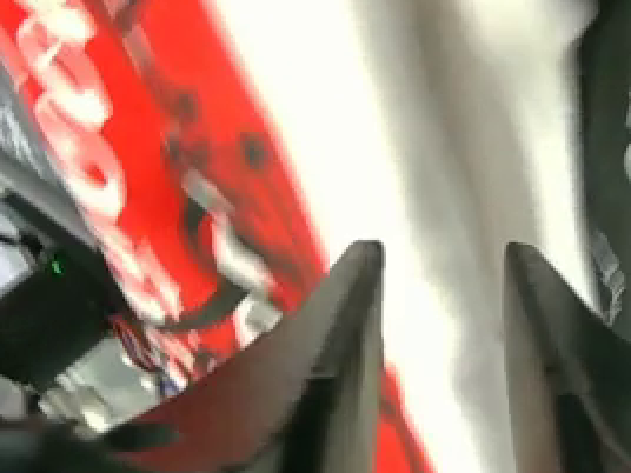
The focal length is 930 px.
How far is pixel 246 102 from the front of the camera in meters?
0.190

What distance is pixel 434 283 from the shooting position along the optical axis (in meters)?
0.169

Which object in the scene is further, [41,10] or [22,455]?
[41,10]

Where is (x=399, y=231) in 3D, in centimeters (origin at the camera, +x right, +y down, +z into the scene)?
(1.5, -0.1, 16.2)

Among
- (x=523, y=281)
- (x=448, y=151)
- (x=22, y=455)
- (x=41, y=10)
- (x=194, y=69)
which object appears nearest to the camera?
(x=22, y=455)

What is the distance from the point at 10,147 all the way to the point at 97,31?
34.5cm

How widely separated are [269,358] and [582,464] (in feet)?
0.127

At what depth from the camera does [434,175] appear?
6.15 inches

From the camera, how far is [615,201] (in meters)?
0.169

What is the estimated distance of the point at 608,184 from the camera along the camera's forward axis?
0.168 meters

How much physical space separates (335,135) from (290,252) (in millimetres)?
77

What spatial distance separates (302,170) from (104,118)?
0.363 feet

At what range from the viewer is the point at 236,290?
0.890ft

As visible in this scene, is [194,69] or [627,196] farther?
[194,69]

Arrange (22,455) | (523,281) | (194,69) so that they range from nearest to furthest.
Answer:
(22,455) < (523,281) < (194,69)

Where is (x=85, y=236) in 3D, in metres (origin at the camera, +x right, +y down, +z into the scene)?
(-0.130, -0.001, 0.557)

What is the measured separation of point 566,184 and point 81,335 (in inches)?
17.73

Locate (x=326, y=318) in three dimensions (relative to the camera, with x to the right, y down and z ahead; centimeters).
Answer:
(0.1, 0.9, 11.0)

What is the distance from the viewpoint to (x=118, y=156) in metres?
0.272

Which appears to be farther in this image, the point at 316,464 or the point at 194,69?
the point at 194,69

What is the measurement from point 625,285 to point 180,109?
111 mm

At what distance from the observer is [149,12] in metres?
0.205

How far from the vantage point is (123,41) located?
22.9cm
